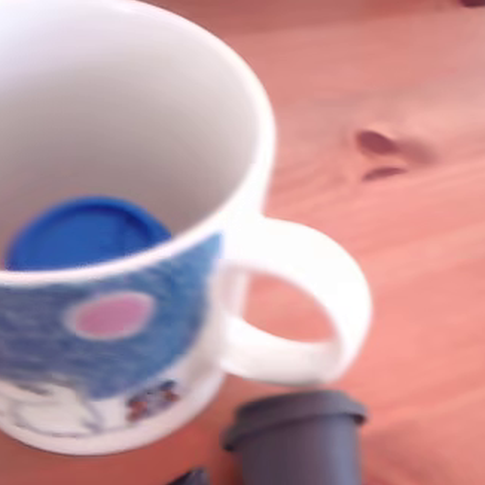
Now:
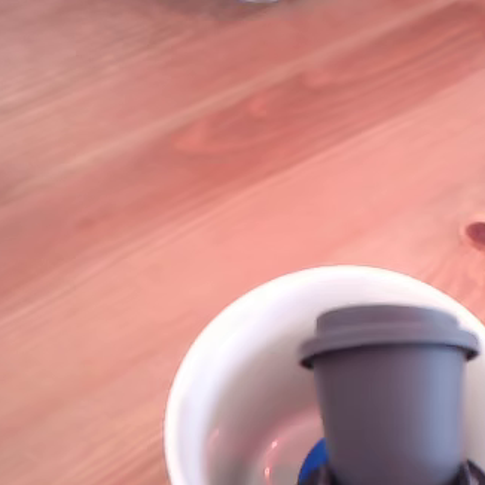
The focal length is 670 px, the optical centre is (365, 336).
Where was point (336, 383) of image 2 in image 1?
moved
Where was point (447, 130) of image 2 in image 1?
[368, 50]
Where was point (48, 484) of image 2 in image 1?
out of view
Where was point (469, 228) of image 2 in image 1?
[359, 133]
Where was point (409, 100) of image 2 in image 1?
[339, 19]
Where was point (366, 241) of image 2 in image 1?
hidden
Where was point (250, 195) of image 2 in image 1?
hidden
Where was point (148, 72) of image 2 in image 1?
out of view
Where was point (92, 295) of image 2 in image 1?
out of view
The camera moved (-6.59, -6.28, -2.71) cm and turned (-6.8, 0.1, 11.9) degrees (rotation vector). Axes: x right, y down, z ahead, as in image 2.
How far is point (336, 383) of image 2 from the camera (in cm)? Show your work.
Match in image 1: it moved, so can't triangulate
Depth ≈ 11.6 cm
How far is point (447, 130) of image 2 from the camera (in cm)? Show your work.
Match in image 1: (368, 50)
Lens distortion: small
With the camera's turn undone = (368, 50) rotated by (6.8, -0.1, -11.9) degrees = (296, -43)
Disparity in y = -43 − 130 = -173 px
Pixels from centre = -43 − 336 = -379 px
Depth = (focal length × move down − pixels from centre × move ahead) / disparity = (670 × (-6.28) − (-379) × (-2.71)) / (-173) = (-4207.6 − 1027.09) / (-173) = -5234.69 / (-173) = 30.3 cm
